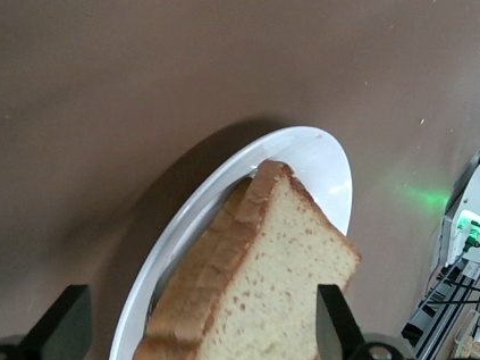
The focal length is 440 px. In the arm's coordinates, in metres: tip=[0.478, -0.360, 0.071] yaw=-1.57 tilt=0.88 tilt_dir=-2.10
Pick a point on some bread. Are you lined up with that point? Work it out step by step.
Bread: at (263, 296)
Where the gripper would land if it went straight down: (105, 220)
Gap right in the image ~ 0.057 m
Gap up in the image ~ -0.061 m
Image right, in the arm's axes = (cos(yaw), sin(yaw)) = (cos(-1.57), sin(-1.57)) = (0.001, -1.000)
Image up, in the arm's axes = (-sin(yaw), cos(yaw)) = (1.000, 0.001)
Move = gap right * image right + gap up * image up = 0.057 * (0.001, -1.000) + (-0.061) * (1.000, 0.001) = (-0.061, -0.057) m
New position = tip + move = (0.478, -0.360) + (-0.061, -0.057) = (0.417, -0.417) m
Distance to move = sqrt((-0.061)**2 + (-0.057)**2) = 0.083 m
Lined up (within 0.02 m)? 0.083 >= 0.02, so no
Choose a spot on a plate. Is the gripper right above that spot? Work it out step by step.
Plate: at (313, 168)
Where the gripper would land if it went straight down: (105, 220)
Gap right in the image ~ 0.147 m
Gap up in the image ~ -0.034 m (measured parallel to the ground, though from here the point appears above the landing spot)
Image right, in the arm's axes = (cos(yaw), sin(yaw)) = (cos(-1.57), sin(-1.57)) = (0.001, -1.000)
Image up, in the arm's axes = (-sin(yaw), cos(yaw)) = (1.000, 0.001)
Move = gap right * image right + gap up * image up = 0.147 * (0.001, -1.000) + (-0.034) * (1.000, 0.001) = (-0.034, -0.147) m
New position = tip + move = (0.478, -0.360) + (-0.034, -0.147) = (0.444, -0.507) m
Distance to move = sqrt((-0.034)**2 + (-0.147)**2) = 0.151 m
Lined up (within 0.02 m)? 0.151 >= 0.02, so no
